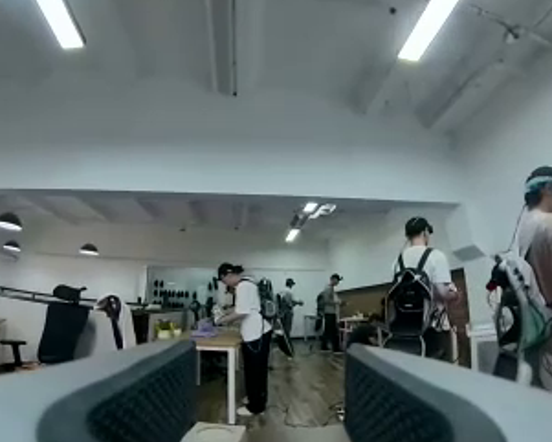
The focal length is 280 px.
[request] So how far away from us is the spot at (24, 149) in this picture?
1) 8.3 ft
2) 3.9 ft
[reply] 1
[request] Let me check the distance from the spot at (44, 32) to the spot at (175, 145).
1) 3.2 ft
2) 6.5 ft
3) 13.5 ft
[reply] 2
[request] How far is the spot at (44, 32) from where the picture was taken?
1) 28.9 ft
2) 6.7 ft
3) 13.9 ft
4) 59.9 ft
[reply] 2
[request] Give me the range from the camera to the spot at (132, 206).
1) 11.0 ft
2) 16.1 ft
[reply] 2
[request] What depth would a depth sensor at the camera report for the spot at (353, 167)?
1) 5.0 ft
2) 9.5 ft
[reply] 2
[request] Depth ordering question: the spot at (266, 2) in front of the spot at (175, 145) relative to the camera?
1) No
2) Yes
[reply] 2
